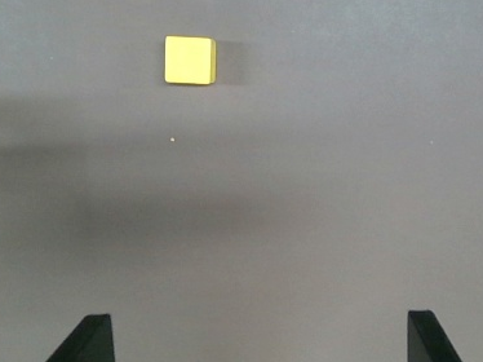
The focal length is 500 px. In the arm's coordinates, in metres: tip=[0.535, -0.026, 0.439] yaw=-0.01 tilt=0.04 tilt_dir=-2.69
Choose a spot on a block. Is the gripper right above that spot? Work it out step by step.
Block: pixel (189, 60)
Going straight down, the gripper lands at: (295, 139)
Error right in the image ≈ -0.114 m
Error up in the image ≈ 0.093 m
Image right, in the arm's axes = (cos(yaw), sin(yaw)) = (cos(-0.01), sin(-0.01)) = (1.000, -0.010)
Image up, in the arm's axes = (-sin(yaw), cos(yaw)) = (0.010, 1.000)
Move = error right × image right + error up × image up = -0.114 × (1.000, -0.010) + 0.093 × (0.010, 1.000) = (-0.113, 0.094) m
Target = tip + move = (0.535, -0.026) + (-0.113, 0.094) = (0.422, 0.068) m
Distance to move = √((-0.113)² + 0.094²) = 0.147 m
Lined up (within 0.02 m)? 0.147 ≥ 0.02, so no
